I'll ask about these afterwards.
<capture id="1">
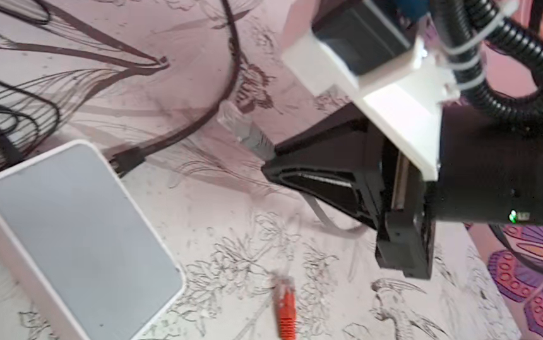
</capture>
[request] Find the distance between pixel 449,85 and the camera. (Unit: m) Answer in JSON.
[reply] {"result_m": 0.185}
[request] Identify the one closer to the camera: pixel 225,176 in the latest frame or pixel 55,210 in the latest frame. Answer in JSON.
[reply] {"result": "pixel 55,210 in the latest frame"}
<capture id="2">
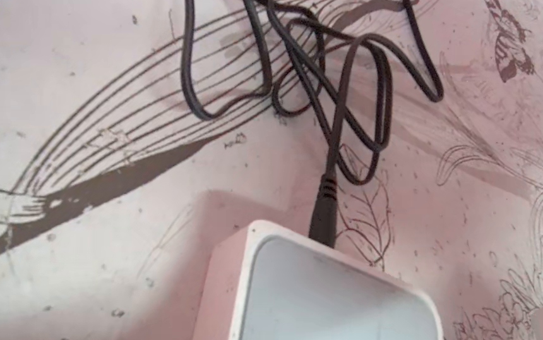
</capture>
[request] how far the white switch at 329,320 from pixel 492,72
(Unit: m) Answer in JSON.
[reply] {"result_m": 0.229}
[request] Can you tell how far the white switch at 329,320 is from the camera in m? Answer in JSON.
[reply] {"result_m": 0.103}
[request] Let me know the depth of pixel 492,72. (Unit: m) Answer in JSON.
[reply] {"result_m": 0.275}
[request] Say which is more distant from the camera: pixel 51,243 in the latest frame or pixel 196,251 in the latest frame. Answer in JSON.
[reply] {"result": "pixel 196,251 in the latest frame"}
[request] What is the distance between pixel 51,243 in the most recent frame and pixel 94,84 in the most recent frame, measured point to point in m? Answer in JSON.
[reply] {"result_m": 0.044}
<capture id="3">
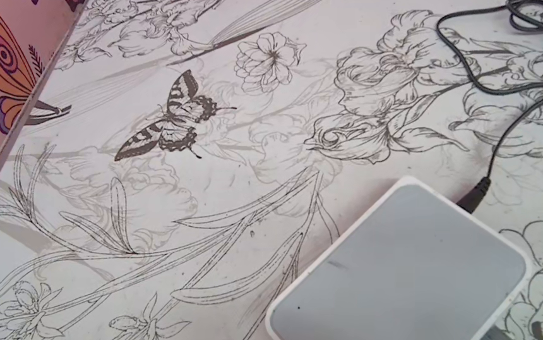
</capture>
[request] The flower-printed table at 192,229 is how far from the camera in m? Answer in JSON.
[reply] {"result_m": 0.252}
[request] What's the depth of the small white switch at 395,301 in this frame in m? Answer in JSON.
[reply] {"result_m": 0.184}
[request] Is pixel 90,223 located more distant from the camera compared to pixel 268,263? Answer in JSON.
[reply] {"result": true}
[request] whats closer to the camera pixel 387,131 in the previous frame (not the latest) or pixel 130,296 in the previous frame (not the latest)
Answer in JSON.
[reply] {"result": "pixel 130,296 in the previous frame (not the latest)"}
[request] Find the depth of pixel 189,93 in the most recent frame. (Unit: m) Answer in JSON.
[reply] {"result_m": 0.326}
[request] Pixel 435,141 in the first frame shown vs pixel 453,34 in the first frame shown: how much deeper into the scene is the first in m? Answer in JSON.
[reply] {"result_m": 0.049}
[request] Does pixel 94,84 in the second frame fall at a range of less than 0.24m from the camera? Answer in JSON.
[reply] {"result": true}
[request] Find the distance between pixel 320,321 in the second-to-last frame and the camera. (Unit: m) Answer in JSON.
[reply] {"result_m": 0.101}
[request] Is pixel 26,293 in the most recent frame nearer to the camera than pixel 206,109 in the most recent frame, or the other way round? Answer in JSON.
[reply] {"result": "pixel 26,293 in the most recent frame"}
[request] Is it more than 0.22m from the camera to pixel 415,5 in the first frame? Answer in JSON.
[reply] {"result": false}
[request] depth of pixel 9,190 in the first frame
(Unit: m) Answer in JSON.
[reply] {"result_m": 0.202}
